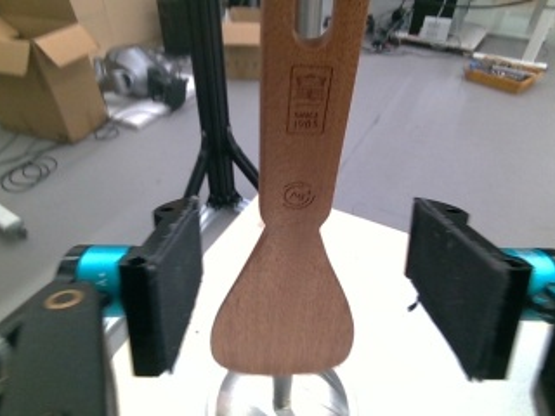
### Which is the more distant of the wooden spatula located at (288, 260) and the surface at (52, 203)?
The surface at (52, 203).

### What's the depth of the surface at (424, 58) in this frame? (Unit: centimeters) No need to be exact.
Roughly 297 cm.

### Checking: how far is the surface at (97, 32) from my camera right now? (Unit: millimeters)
Roughly 2499 mm.

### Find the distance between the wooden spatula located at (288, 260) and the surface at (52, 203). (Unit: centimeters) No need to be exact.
Roughly 173 cm.

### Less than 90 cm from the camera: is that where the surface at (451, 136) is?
No.

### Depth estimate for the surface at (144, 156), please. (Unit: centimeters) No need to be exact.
Roughly 186 cm.

